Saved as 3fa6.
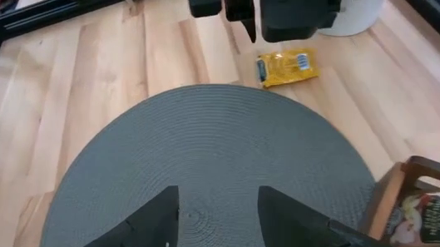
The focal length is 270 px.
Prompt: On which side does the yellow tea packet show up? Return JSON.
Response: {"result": "right"}

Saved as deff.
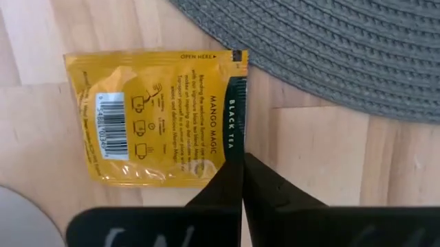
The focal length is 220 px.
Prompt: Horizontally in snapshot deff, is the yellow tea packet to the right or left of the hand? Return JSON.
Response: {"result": "left"}

